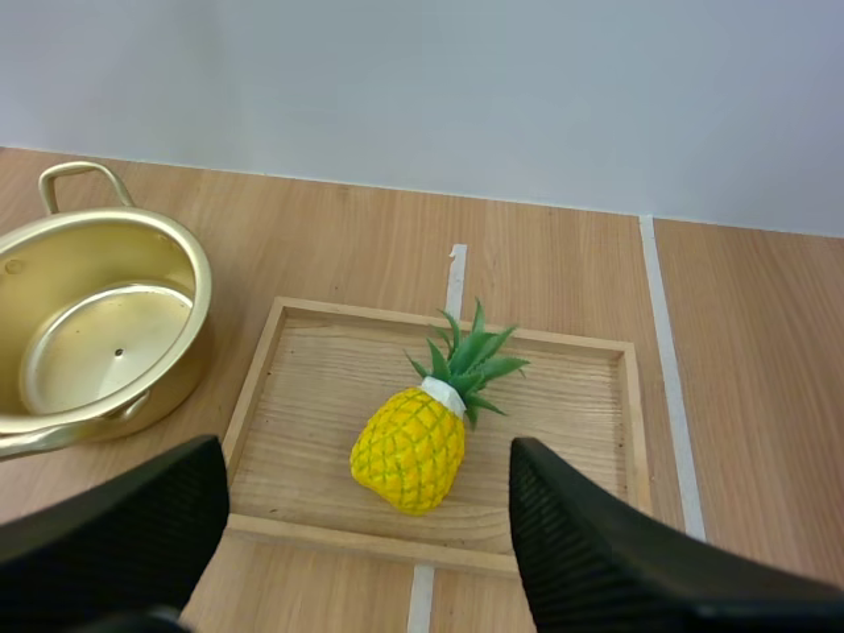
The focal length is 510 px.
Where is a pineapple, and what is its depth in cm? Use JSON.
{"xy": [409, 451], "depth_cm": 27.2}
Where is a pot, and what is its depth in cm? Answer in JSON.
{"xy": [107, 286], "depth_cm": 38.7}
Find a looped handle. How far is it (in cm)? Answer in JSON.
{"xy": [74, 168], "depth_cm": 34.6}
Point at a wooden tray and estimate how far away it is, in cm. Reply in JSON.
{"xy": [330, 361], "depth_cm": 36.2}
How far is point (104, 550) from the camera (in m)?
0.074
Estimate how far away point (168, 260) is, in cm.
37.0
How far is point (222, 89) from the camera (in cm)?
40.2
